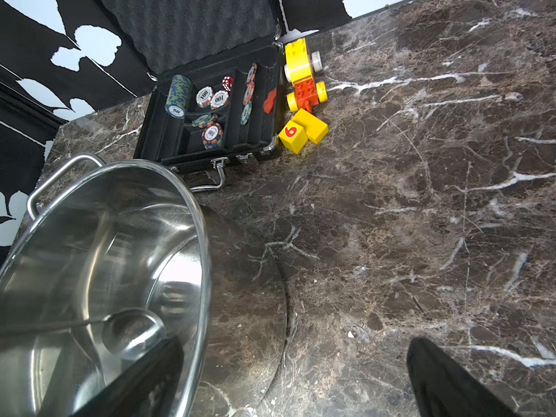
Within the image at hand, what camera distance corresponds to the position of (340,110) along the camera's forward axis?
357 mm

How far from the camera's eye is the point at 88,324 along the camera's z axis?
29.5 centimetres

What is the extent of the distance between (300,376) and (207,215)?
20.6 cm

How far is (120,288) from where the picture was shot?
326mm

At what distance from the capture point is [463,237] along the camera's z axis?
243mm

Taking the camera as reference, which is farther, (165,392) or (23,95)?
(23,95)

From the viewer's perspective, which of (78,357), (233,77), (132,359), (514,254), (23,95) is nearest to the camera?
(514,254)

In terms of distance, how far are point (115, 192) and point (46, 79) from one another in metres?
0.576

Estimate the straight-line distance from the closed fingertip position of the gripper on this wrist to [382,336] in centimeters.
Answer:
19.8

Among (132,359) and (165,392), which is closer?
(165,392)

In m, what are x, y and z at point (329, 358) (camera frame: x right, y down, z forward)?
(0.058, 0.157, 0.255)

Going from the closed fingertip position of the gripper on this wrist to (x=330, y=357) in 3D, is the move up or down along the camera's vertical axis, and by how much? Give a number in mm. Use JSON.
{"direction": "down", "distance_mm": 102}

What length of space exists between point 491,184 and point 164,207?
379mm

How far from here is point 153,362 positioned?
0.261 feet

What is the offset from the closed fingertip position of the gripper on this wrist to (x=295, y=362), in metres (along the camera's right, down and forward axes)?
(0.014, 0.115, 0.174)

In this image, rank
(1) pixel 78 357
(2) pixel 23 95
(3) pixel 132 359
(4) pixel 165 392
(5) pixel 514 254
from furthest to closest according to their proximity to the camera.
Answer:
(2) pixel 23 95 → (3) pixel 132 359 → (1) pixel 78 357 → (5) pixel 514 254 → (4) pixel 165 392

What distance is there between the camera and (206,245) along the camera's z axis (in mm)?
160

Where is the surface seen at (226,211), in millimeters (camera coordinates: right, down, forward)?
(-81, 5, 379)

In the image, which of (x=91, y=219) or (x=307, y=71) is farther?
(x=307, y=71)

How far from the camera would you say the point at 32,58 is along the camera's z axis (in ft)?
1.827

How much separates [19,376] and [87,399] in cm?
6.6

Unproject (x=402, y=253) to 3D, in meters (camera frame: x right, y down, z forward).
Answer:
(0.144, 0.049, 0.261)

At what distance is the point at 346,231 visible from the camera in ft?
0.963

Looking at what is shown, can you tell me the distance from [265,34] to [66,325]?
18.87 inches

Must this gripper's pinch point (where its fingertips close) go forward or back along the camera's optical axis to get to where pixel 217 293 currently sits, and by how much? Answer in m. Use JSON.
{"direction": "forward", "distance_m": 0.060}

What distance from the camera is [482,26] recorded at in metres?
0.316

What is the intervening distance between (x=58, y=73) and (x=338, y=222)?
0.725 metres
